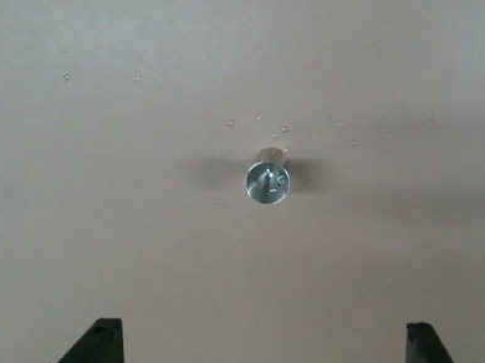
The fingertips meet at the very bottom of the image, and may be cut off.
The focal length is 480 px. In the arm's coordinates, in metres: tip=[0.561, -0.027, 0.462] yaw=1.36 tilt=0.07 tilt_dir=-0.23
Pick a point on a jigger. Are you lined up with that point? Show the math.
Jigger: pixel (267, 182)
Spot straight below the gripper: (288, 155)
Error right in the picture ≈ -0.021 m
Error up in the picture ≈ -0.013 m
Picture right, in the arm's axes = (cos(yaw), sin(yaw)) = (cos(1.36), sin(1.36)) = (0.209, 0.978)
Picture up, in the arm's axes = (-sin(yaw), cos(yaw)) = (-0.978, 0.209)
Move = error right × picture right + error up × picture up = -0.021 × (0.209, 0.978) + (-0.013) × (-0.978, 0.209) = (0.008, -0.023) m
Target = tip + move = (0.561, -0.027) + (0.008, -0.023) = (0.569, -0.050) m
Distance to move = √(0.008² + (-0.023)²) = 0.024 m
Lined up (within 0.02 m)? 0.024 ≥ 0.02, so no
